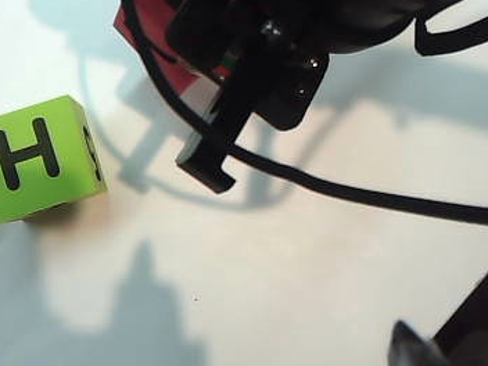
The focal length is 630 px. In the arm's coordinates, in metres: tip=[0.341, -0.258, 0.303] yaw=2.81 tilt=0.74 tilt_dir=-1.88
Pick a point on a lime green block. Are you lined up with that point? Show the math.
Lime green block: at (38, 158)
Where the gripper would land if lowered straight down: (199, 267)
Offset right in the picture ~ -0.081 m
Offset up in the picture ~ 0.052 m
Picture right, in the arm's axes = (cos(yaw), sin(yaw)) = (cos(2.81), sin(2.81)) = (-0.946, 0.326)
Picture up, in the arm's axes = (-sin(yaw), cos(yaw)) = (-0.326, -0.946)
Move = offset right * picture right + offset up * picture up = -0.081 * (-0.946, 0.326) + 0.052 * (-0.326, -0.946) = (0.060, -0.076) m
Target = tip + move = (0.341, -0.258) + (0.060, -0.076) = (0.401, -0.334) m
Length of the move = sqrt(0.060**2 + (-0.076)**2) = 0.097 m
Lined up (within 0.02 m)? 0.097 >= 0.02, so no
